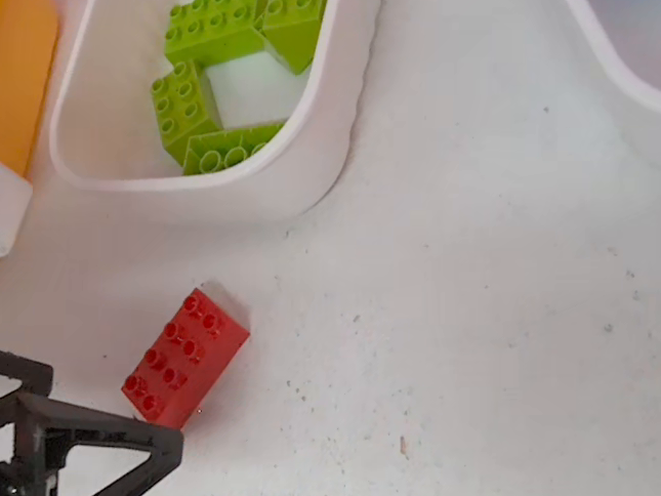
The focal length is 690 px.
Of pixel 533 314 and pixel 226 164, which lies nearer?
pixel 533 314

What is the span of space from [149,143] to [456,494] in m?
0.268

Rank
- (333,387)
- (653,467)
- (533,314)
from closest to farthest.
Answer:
(653,467), (533,314), (333,387)

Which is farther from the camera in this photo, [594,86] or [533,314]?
[594,86]

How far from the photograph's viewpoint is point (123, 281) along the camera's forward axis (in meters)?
0.397

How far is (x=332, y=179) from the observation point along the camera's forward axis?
1.151 ft

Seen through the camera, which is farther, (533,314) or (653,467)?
(533,314)

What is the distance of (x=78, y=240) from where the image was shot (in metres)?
0.426

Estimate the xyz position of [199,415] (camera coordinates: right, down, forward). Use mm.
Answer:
(-68, 81, 338)

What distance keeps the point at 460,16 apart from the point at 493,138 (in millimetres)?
73

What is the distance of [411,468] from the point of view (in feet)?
0.941

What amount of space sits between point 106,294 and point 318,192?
146 mm

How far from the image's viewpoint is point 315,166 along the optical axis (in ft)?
1.087

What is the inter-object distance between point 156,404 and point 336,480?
0.095 meters

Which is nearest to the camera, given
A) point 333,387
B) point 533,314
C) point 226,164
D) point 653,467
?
point 653,467

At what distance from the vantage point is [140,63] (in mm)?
429

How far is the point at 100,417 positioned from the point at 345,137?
17.9 cm

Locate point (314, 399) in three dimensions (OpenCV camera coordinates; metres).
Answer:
(-0.009, 0.067, 0.318)

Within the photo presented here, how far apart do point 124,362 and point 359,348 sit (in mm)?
139

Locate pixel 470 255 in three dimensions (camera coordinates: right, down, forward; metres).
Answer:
(0.060, 0.005, 0.318)

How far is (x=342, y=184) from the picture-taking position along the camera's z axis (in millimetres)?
362

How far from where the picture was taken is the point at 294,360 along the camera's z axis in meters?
0.331

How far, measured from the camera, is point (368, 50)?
1.219 feet
